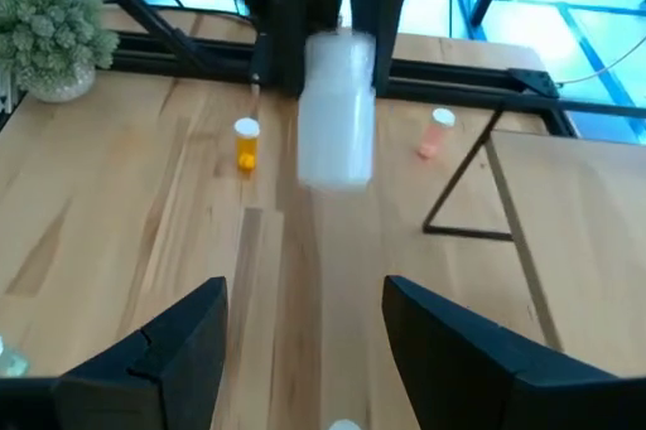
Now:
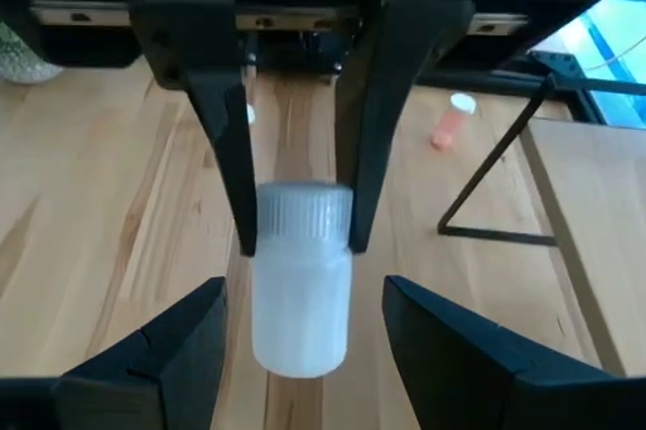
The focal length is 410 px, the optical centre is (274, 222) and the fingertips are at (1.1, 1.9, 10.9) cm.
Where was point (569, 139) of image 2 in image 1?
[524, 147]
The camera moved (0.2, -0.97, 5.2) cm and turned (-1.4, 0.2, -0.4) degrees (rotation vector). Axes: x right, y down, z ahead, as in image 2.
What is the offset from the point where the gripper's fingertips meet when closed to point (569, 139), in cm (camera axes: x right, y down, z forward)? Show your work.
Same point in image 1: (524, 147)
Lens distortion: small
Without the rotation = (524, 147) rotated by (1.4, -0.2, 0.4) degrees = (524, 139)
Disparity in x = 524 - 569 = -45 px
Pixels from centre = 524 - 274 = 250 px
Depth = (focal length · move right - pixels from centre · move ahead) / disparity = (410 · 0.2 - 250 · 5.2) / (-45) = (82 - 1300) / (-45) = -1218 / (-45) = 27.1 cm
Right of the camera ≈ 19.8 cm
Down from the camera ≈ -5.6 cm
From the fingertips = (right, down, depth) - fingertips = (19.8, -5.6, 27.1) - (1.1, 1.9, 10.9) = (18.7, -7.5, 16.2) cm
Is that point where the fingertips would close? no
